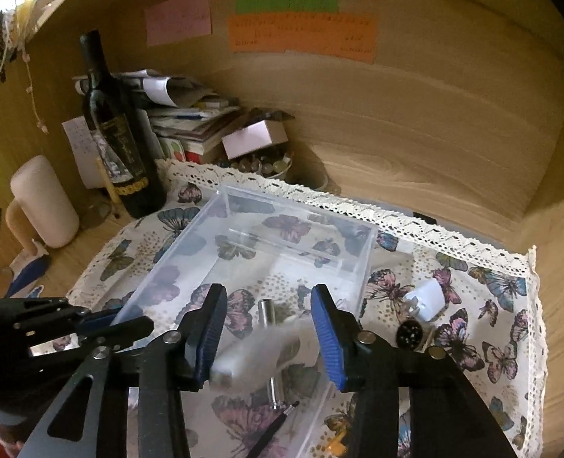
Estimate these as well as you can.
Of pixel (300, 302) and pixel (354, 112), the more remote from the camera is pixel (354, 112).
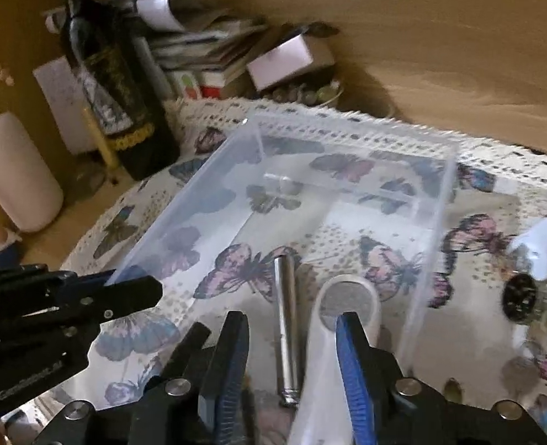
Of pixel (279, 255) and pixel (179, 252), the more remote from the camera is pixel (179, 252).
